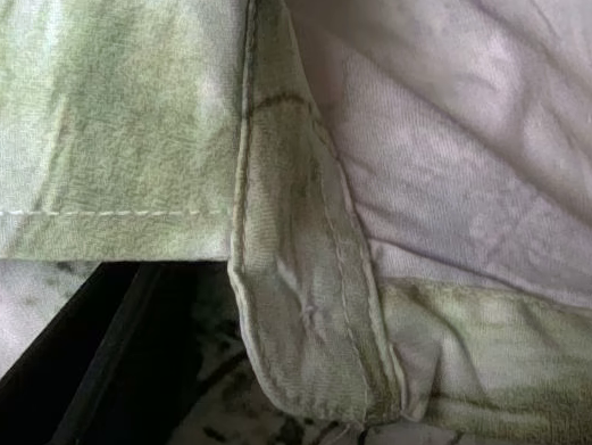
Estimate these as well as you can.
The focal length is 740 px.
Is it the spot at column 447, row 102 or the spot at column 334, row 364 that's closer to the camera?
spot at column 334, row 364
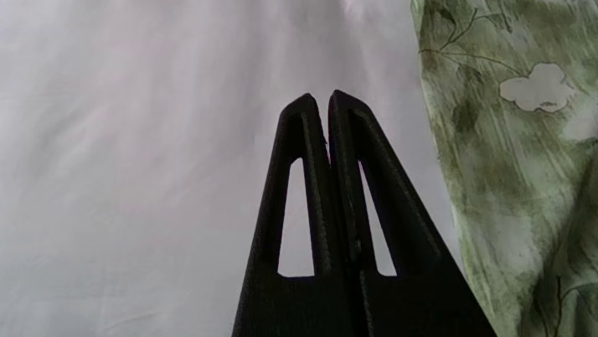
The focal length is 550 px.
Is it the spot at column 240, row 37 or the spot at column 417, row 289 that's closer to the camera?
spot at column 417, row 289
